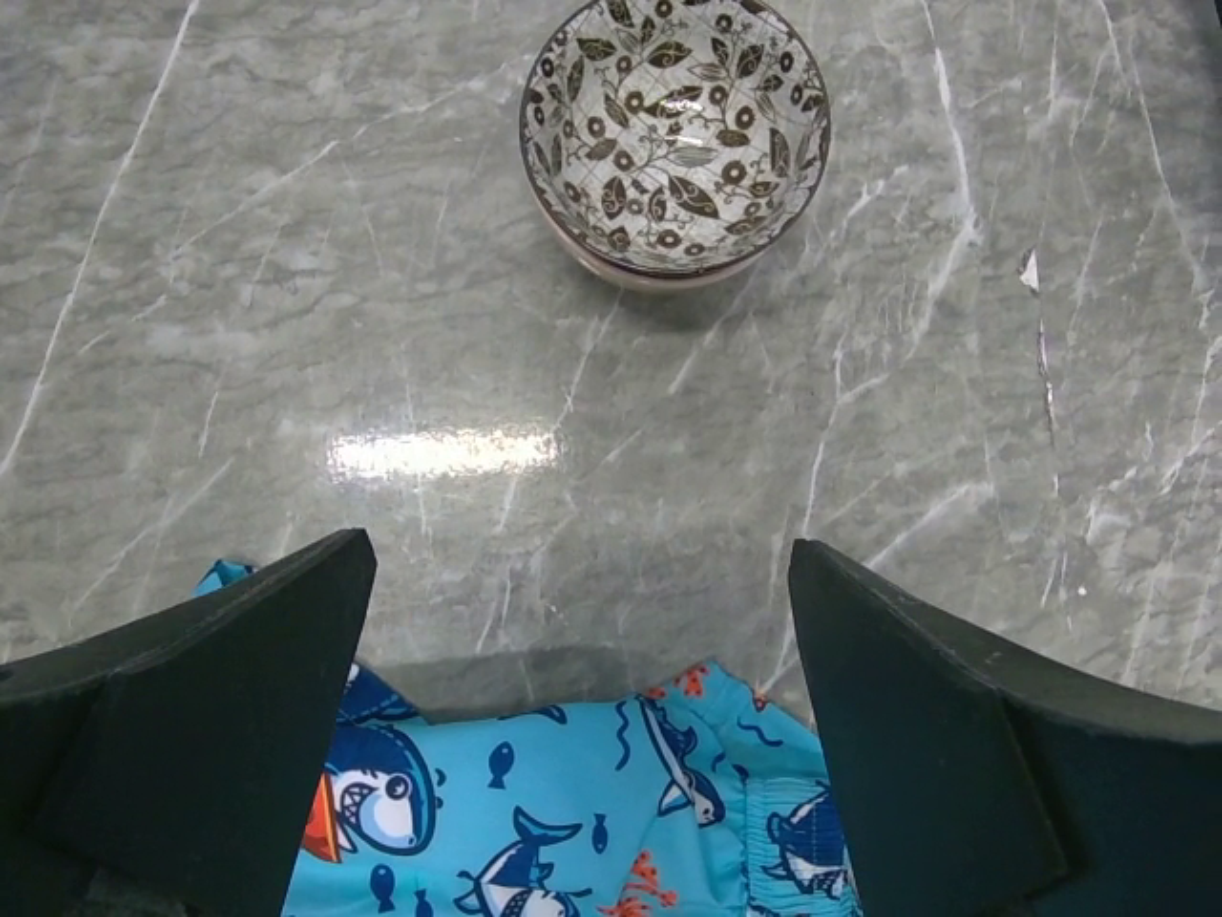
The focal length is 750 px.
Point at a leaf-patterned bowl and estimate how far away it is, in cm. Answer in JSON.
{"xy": [676, 115], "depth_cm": 32.6}
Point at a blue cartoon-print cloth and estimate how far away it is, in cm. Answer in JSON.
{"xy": [676, 797], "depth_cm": 29.2}
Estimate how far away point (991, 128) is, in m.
0.380
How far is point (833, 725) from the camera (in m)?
0.121
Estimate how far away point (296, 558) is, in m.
0.124
